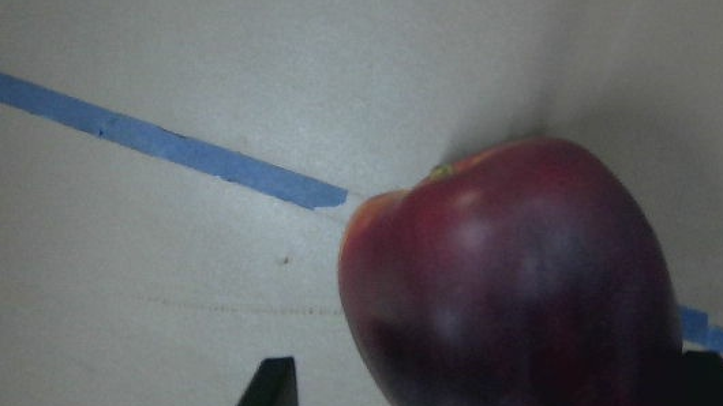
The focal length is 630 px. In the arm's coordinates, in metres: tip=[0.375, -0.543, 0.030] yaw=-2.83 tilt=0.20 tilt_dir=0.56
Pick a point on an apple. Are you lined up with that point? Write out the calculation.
Apple: at (510, 309)
Where the gripper would land: (487, 372)
Offset right in the image ≈ 0.009 m
Offset up in the image ≈ 0.032 m
Image right, in the arm's axes = (cos(yaw), sin(yaw)) = (cos(-2.83), sin(-2.83)) = (-0.952, -0.307)
Image up, in the arm's axes = (-sin(yaw), cos(yaw)) = (0.307, -0.952)
Move = offset right × image right + offset up × image up = 0.009 × (-0.952, -0.307) + 0.032 × (0.307, -0.952) = (0.001, -0.033) m
Goal = tip + move = (0.375, -0.543) + (0.001, -0.033) = (0.376, -0.576) m
Distance to move = √(0.001² + (-0.033)²) = 0.033 m
Lined up (within 0.02 m)? 0.033 ≥ 0.02, so no
